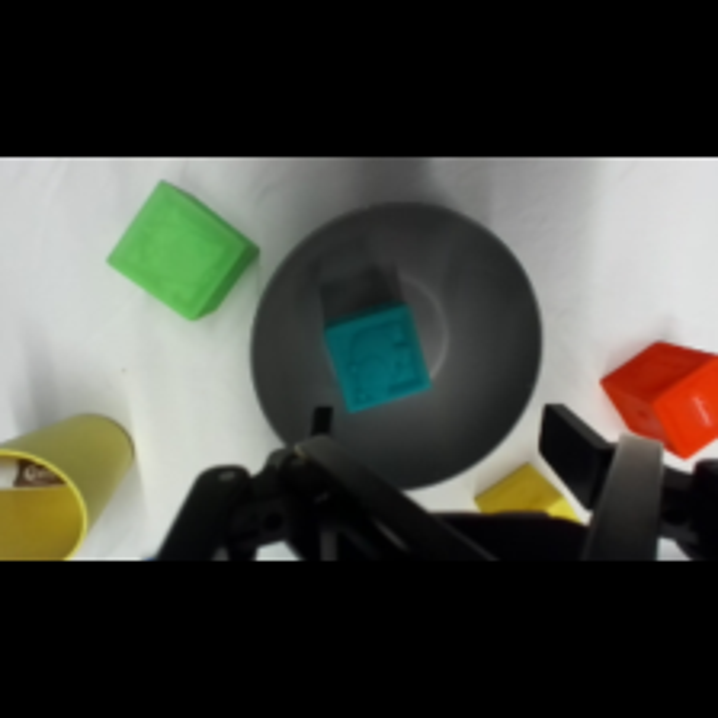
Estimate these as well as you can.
Q: Suppose I flip the picture like a mirror. Where does the blue cube at pixel (376, 357) land relative to the green block at pixel (177, 251): right or left?
A: left
Q: Shifting my gaze from the yellow cup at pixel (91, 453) to the red block at pixel (668, 395) in this shot, do my eyes move left or right?
A: right
Q: If the photo were read like a map with north at the top, which of the green block at pixel (177, 251) or the yellow cup would be further north?
A: the green block
Q: Making a two-panel strip of the red block at pixel (668, 395) and the green block at pixel (177, 251) arranged as they are in the photo, which panel goes on the left, the green block at pixel (177, 251) or the red block at pixel (668, 395)?
A: the green block
